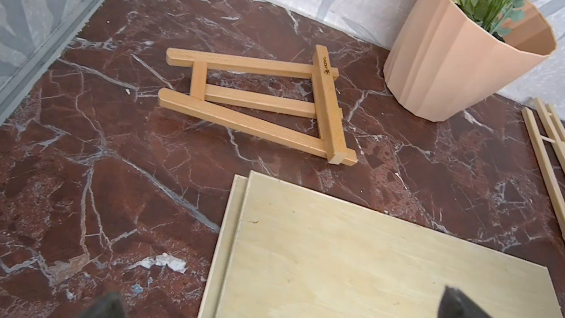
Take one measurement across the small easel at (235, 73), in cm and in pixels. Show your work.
Actual size ≈ 24.9 cm
Edge pixels: (167, 50), (340, 109)
Size in the image = sqrt((340 - 167)^2 + (109 - 50)^2) = 183 px
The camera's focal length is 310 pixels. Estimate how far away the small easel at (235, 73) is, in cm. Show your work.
Distance = focal length * actual size / size in the image = 310 * 24.9 / 183 = 42.2 cm
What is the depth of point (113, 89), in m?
0.406
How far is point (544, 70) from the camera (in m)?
0.668
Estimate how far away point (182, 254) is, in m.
0.332
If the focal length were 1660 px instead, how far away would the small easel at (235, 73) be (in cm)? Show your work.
Distance = focal length * actual size / size in the image = 1660 * 24.9 / 183 = 225.9 cm
